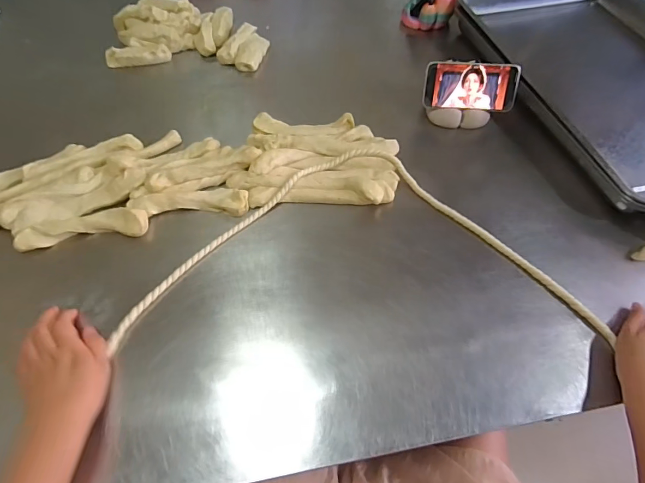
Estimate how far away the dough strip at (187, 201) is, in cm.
55.6
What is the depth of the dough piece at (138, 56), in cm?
74.9
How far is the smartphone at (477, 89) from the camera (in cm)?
65.4
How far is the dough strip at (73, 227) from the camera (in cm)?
52.0
